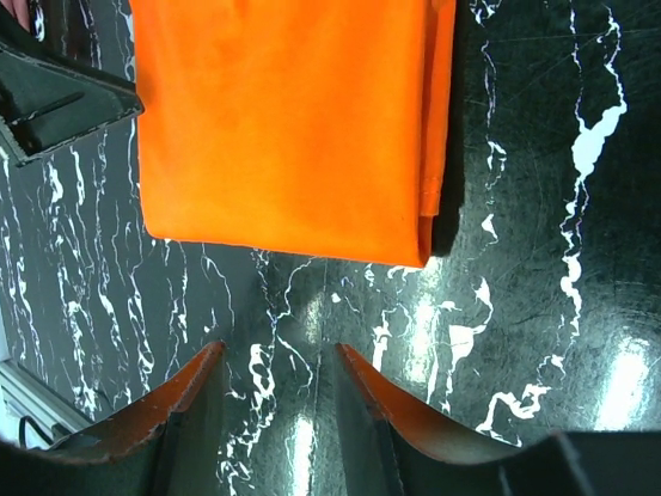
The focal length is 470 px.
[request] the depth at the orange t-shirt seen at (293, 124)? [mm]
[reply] 239 millimeters
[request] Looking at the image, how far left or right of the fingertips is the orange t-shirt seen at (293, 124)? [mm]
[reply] Right by 7 millimeters
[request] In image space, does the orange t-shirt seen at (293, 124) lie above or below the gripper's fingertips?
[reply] Above
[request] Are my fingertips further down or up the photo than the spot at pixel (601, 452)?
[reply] Up
